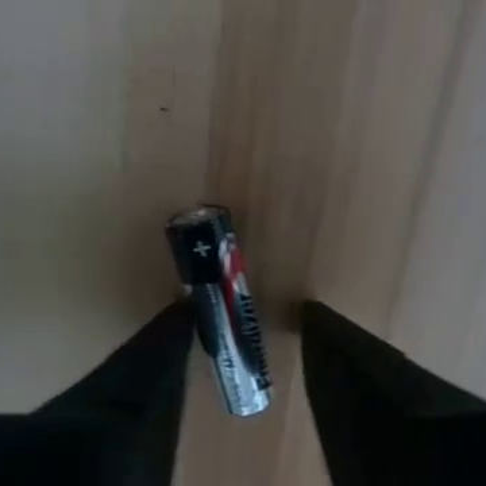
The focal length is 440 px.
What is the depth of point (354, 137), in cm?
8.5
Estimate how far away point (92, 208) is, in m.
0.086
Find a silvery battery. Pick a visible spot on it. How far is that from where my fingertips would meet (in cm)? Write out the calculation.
Where the fingertips would meet: at (233, 321), depth ≈ 10.9 cm
Silvery battery: at (201, 235), depth ≈ 8.4 cm
Forward = object depth - fingertip depth = 8.4 - 10.9 = -2.5 cm
Right of the fingertips ≈ -0.8 cm
Down from the fingertips ≈ -2.1 cm
Straight-line distance = √(forward² + right² + down²) = √((-2.5)² + (-0.8)² + (-2.1)²) = 3.4 cm
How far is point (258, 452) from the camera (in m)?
0.109
